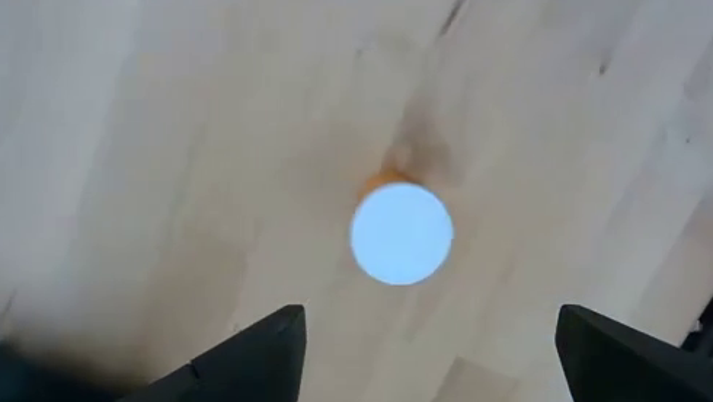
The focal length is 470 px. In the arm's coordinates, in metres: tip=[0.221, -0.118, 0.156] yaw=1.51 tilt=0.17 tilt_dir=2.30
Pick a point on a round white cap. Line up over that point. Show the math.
Round white cap: at (402, 222)
Going straight down, the gripper lands at: (382, 240)
Error right in the picture ≈ 0.008 m
Error up in the picture ≈ 0.009 m
Picture right, in the arm's axes = (cos(yaw), sin(yaw)) = (cos(1.51), sin(1.51)) = (0.061, 0.998)
Picture up, in the arm's axes = (-sin(yaw), cos(yaw)) = (-0.998, 0.061)
Move = error right × picture right + error up × picture up = 0.008 × (0.061, 0.998) + 0.009 × (-0.998, 0.061) = (-0.008, 0.009) m
Goal = tip + move = (0.221, -0.118) + (-0.008, 0.009) = (0.213, -0.109) m
Distance to move = √((-0.008)² + 0.009²) = 0.012 m
Lined up already (within 0.02 m)? 0.012 < 0.02, so yes
